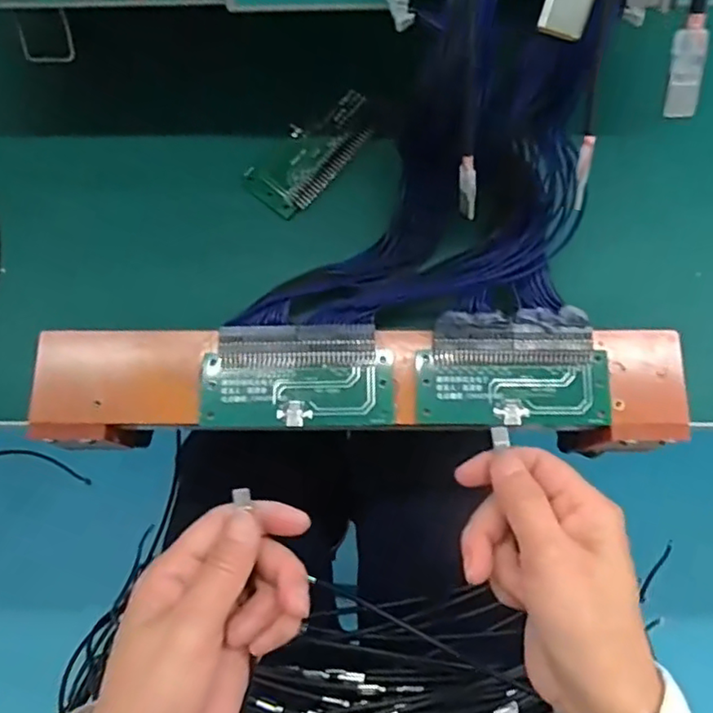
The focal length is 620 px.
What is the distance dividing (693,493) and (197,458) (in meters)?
1.588

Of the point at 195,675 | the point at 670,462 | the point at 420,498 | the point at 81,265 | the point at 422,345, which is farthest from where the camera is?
the point at 670,462

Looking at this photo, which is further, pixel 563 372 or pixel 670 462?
pixel 670 462

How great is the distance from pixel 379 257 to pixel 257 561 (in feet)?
0.555

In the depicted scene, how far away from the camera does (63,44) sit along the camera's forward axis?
36.6cm

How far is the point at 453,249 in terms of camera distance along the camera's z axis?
330 mm

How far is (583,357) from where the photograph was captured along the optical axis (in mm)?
318

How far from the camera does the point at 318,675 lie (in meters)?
0.395

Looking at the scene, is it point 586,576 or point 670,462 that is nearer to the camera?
point 586,576

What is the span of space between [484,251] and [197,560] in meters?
0.208

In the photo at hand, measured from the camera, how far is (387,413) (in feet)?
1.041

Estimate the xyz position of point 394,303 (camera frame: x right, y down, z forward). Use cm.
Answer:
(2.0, -2.8, 32.8)

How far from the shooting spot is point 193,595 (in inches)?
10.55

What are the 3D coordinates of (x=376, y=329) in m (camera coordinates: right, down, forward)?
(0.010, -0.014, 0.323)

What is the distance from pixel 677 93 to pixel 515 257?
0.157 m

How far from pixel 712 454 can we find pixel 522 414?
157.8 centimetres

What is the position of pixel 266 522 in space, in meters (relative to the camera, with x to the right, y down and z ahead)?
(-0.043, 0.079, 0.296)

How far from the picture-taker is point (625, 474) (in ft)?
5.549

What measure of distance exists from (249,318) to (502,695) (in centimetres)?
28.2

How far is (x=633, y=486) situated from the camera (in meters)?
1.692

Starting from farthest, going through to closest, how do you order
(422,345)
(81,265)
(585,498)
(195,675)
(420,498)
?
(420,498), (81,265), (422,345), (585,498), (195,675)

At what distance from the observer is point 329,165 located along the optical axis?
0.354 meters

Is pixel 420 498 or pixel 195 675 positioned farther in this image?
pixel 420 498
